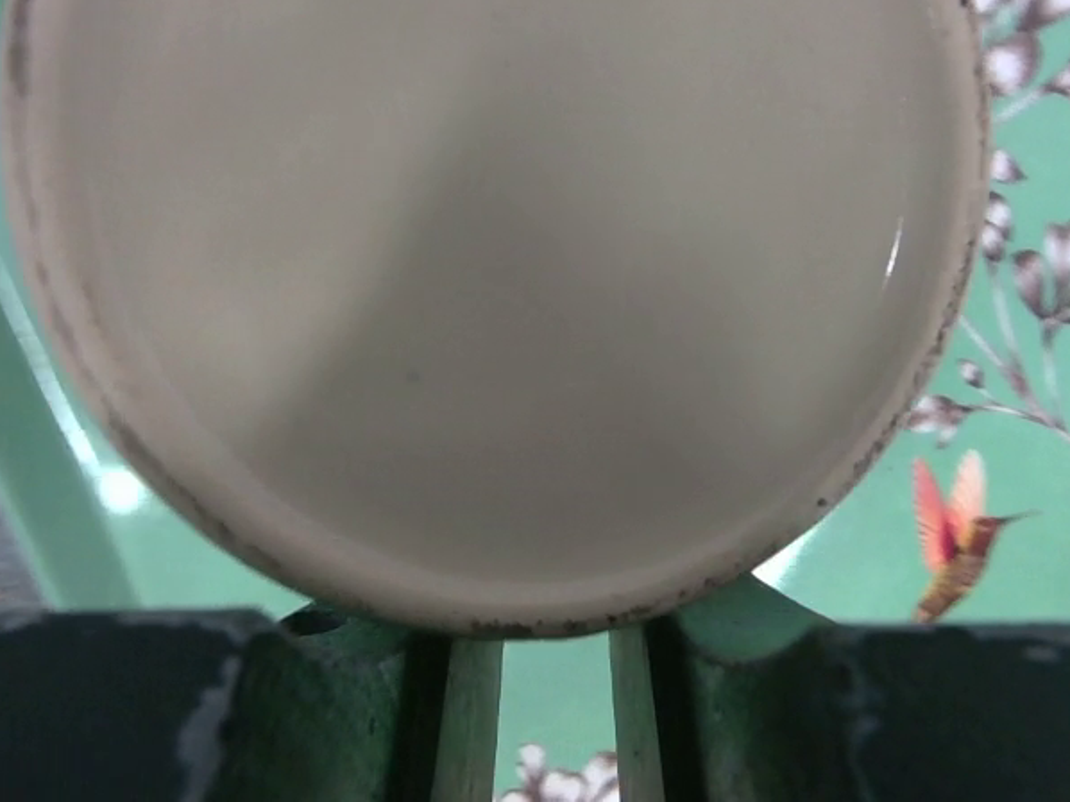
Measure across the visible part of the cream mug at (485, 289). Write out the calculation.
Real span: about 9.1 cm
Opposite edges: (34, 289), (963, 289)
Span in the image = 963 - 34 = 929 px
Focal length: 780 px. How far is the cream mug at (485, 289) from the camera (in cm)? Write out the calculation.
Distance from the camera = focal length * real span / span in the image = 780 * 9.1 / 929 = 7.6 cm
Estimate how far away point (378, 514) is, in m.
0.077
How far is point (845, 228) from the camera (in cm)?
8.1
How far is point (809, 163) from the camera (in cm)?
8.0
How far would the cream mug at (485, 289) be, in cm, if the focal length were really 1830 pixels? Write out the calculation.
Distance from the camera = focal length * real span / span in the image = 1830 * 9.1 / 929 = 17.9 cm
